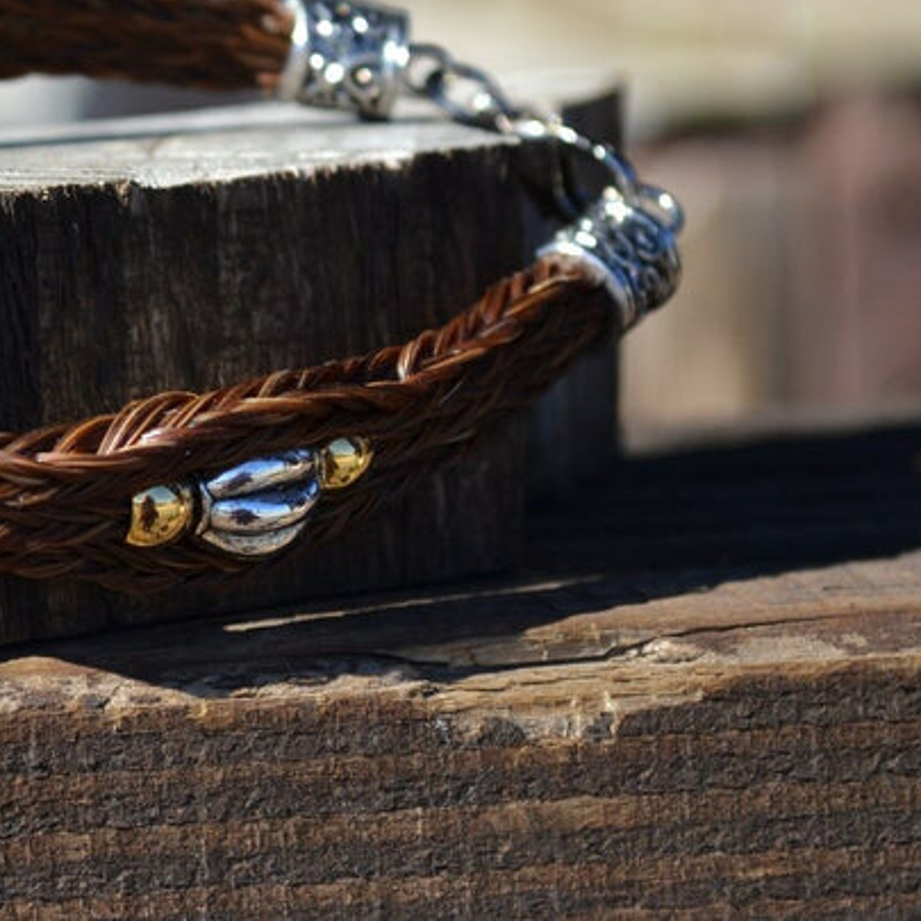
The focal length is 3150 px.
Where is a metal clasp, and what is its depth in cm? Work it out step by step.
Position in the image: (474, 98)
Edge pixels: (287, 3), (678, 267)
Size in the image = √((678 - 287)² + (267 - 3)²) = 472 px
Actual size ≈ 3.3 cm
Depth = focal length × actual size / size in the image = 3150 × 3.3 / 472 = 22.0 cm
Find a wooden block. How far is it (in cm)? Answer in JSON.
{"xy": [105, 333], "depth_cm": 19.3}
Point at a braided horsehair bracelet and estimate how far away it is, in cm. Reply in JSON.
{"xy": [105, 462], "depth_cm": 18.4}
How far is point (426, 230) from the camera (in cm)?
20.2
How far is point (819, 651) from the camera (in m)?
0.187
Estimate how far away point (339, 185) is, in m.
0.199
